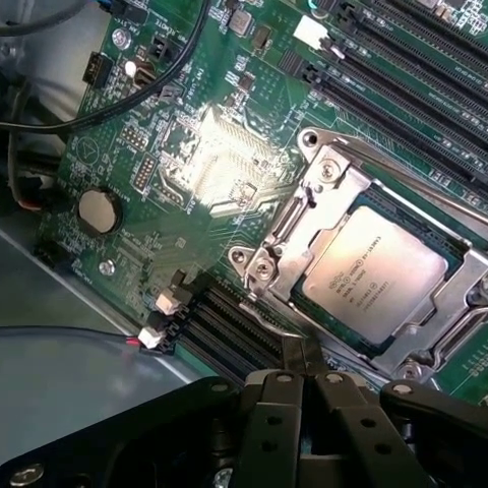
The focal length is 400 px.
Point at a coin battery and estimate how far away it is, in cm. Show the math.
Location: (99, 210)
Endpoints: (100, 187), (100, 234)
Span in pixels = 234 - 187 = 47 px
True span ~ 2.2 cm
Depth = focal length * true span / span in pixels = 400 * 2.2 / 47 = 18.7 cm
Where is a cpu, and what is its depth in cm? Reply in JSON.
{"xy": [377, 269], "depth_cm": 14.5}
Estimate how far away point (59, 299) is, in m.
0.189
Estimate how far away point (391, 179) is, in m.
0.137
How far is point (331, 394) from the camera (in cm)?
10.6
